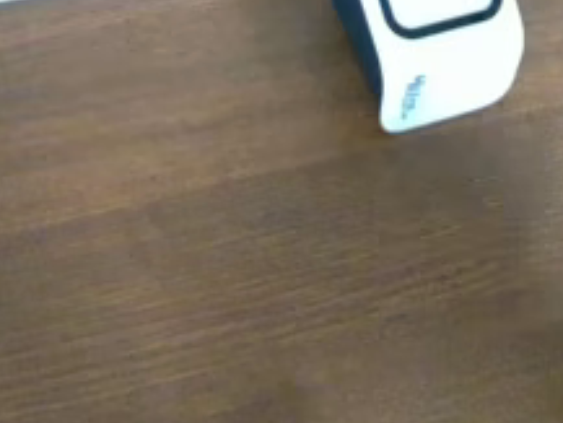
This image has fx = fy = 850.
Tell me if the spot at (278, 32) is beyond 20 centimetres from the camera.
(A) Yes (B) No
(A) Yes
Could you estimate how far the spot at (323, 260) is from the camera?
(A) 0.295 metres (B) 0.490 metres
(B) 0.490 metres
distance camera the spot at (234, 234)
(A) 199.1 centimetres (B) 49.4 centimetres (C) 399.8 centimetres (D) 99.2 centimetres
(B) 49.4 centimetres
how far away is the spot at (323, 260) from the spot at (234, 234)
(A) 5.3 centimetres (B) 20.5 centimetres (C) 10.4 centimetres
(A) 5.3 centimetres
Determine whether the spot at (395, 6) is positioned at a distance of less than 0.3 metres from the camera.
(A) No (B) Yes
(A) No
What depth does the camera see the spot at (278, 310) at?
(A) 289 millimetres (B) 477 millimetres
(B) 477 millimetres
